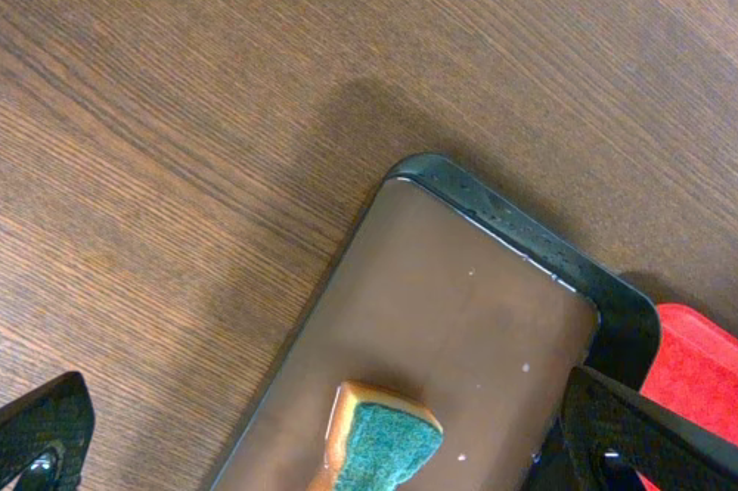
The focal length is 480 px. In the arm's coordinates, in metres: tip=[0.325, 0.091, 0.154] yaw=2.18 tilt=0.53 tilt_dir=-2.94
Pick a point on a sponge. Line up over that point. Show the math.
Sponge: pixel (381, 440)
Going straight down, the gripper lands at: (258, 298)
Gap right in the image ≈ 0.060 m
Gap up in the image ≈ -0.069 m
Image right, in the arm's axes = (cos(yaw), sin(yaw)) = (cos(2.18), sin(2.18)) = (-0.572, 0.820)
Image up, in the arm's axes = (-sin(yaw), cos(yaw)) = (-0.820, -0.572)
Move = gap right × image right + gap up × image up = 0.060 × (-0.572, 0.820) + (-0.069) × (-0.820, -0.572) = (0.022, 0.089) m
New position = tip + move = (0.325, 0.091) + (0.022, 0.089) = (0.347, 0.180) m
Length of the move = √(0.022² + 0.089²) = 0.092 m
Lined up before the move (within 0.02 m)? 0.092 ≥ 0.02, so no
